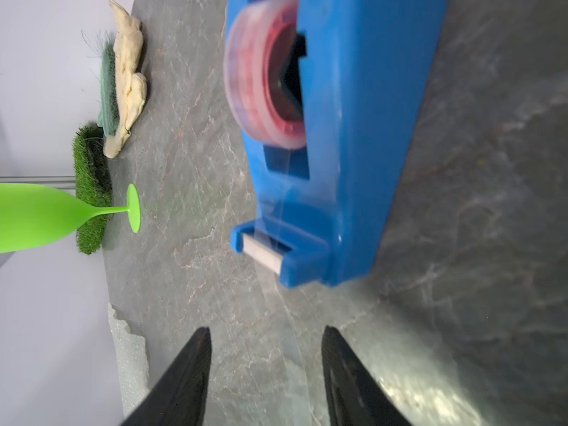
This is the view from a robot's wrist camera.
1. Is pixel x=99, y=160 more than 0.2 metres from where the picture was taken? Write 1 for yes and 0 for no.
1
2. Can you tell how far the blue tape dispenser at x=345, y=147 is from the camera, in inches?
2.8 inches
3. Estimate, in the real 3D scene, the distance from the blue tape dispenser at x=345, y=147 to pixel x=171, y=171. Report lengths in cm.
22.8 centimetres
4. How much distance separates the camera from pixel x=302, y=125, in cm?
7.6 centimetres
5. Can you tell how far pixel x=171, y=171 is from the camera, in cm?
24.9 centimetres
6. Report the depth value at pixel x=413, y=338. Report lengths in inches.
3.9 inches
